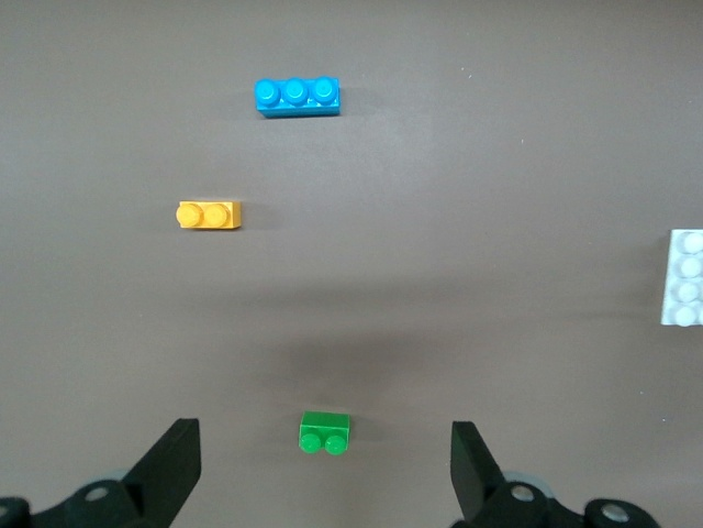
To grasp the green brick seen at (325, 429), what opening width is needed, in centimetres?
6.3 centimetres

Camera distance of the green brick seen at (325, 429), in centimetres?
54.6 centimetres

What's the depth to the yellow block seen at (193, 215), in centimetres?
48.5 centimetres

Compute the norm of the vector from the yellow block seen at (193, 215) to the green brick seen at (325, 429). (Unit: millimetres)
311 millimetres

